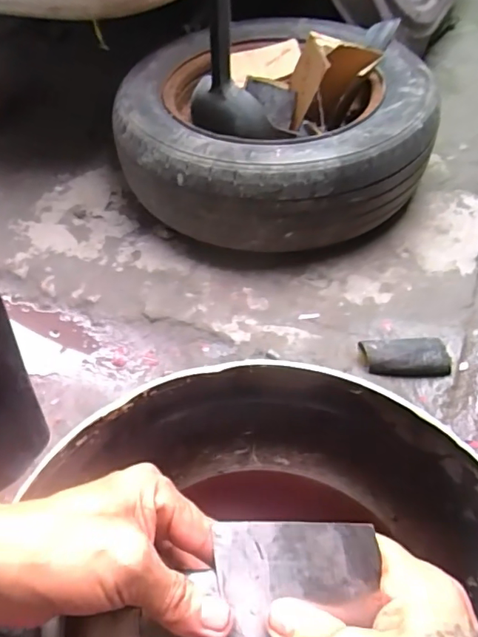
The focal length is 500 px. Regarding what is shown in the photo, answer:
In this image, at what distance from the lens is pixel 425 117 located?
836 mm

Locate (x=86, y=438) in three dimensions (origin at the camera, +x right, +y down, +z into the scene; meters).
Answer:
(-0.100, 0.077, 0.323)

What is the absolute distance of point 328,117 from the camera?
920 mm

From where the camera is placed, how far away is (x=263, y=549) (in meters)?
0.282

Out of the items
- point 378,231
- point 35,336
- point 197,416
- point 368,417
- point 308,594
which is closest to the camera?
point 308,594

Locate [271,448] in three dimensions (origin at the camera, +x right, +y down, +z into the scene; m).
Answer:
(0.026, 0.108, 0.432)

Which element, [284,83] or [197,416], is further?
[284,83]

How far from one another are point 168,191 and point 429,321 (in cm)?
46.4

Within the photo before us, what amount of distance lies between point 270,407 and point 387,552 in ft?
0.482

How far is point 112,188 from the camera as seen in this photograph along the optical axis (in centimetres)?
102.3

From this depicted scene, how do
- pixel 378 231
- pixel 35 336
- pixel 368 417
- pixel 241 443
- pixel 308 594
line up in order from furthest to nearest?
pixel 378 231, pixel 35 336, pixel 241 443, pixel 368 417, pixel 308 594

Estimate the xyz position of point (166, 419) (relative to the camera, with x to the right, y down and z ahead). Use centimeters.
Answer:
(-5.5, 7.3, 36.7)

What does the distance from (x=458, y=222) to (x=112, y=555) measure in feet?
2.875

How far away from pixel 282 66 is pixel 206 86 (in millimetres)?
227

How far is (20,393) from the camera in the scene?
19.06 inches

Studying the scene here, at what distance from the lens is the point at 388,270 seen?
860 mm

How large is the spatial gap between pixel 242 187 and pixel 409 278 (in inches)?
12.49

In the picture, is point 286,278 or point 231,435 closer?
point 231,435

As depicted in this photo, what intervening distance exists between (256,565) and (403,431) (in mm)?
128

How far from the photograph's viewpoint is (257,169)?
0.749 meters

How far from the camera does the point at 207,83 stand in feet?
2.905

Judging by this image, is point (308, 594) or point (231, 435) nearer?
point (308, 594)

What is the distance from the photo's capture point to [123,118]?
2.776 feet
